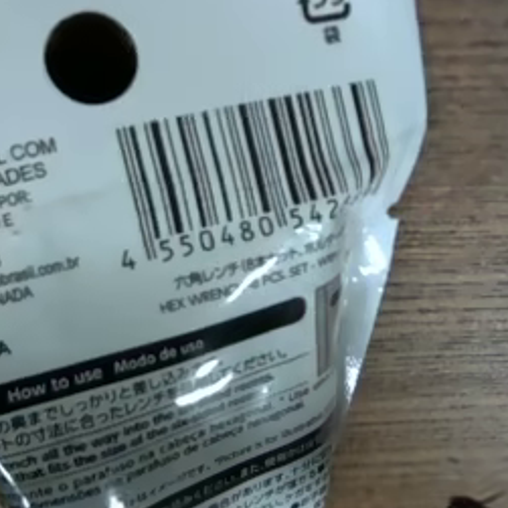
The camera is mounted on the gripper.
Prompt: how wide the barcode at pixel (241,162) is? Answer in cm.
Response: around 1.5 centimetres

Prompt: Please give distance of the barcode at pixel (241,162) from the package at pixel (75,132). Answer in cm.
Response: around 1.8 centimetres

